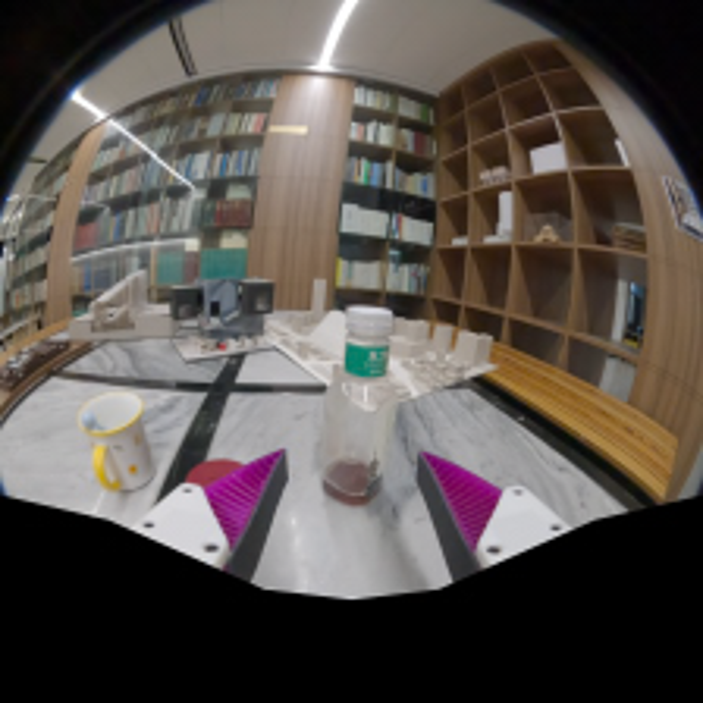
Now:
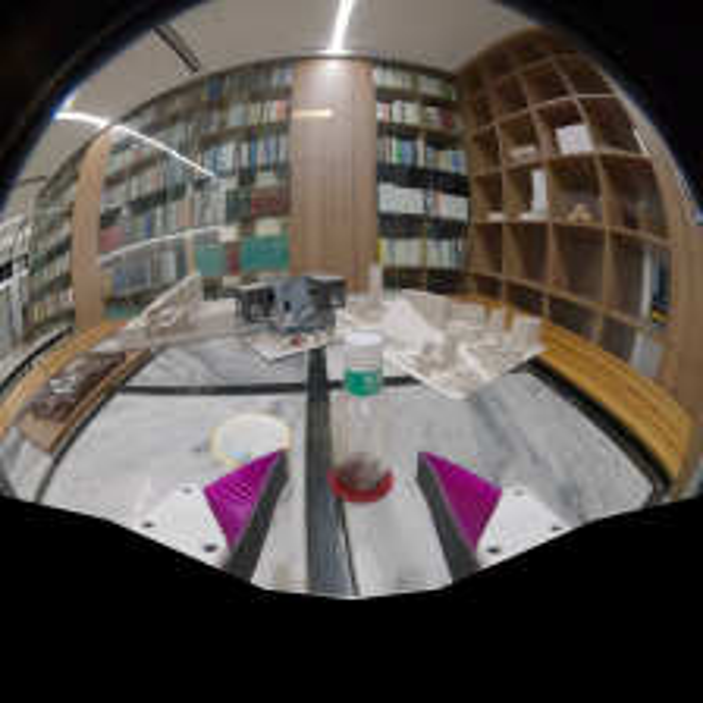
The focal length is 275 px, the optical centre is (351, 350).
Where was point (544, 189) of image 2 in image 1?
[510, 211]
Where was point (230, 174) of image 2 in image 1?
[202, 183]
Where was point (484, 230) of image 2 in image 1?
[447, 255]
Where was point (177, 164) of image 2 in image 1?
[154, 168]
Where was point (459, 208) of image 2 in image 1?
[423, 233]
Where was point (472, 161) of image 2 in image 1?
[441, 186]
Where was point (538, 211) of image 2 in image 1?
[503, 234]
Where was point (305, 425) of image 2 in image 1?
[191, 421]
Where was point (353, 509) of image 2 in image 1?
hidden
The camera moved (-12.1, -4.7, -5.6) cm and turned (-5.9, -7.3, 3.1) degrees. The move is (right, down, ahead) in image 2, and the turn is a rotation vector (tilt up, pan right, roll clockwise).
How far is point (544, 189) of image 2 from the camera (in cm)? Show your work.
Same point in image 1: (510, 211)
Lens distortion: too large to triangulate
Estimated depth: about 127.7 cm
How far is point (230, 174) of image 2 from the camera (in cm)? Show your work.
Same point in image 1: (202, 183)
Lens distortion: too large to triangulate
Estimated depth: about 189.9 cm
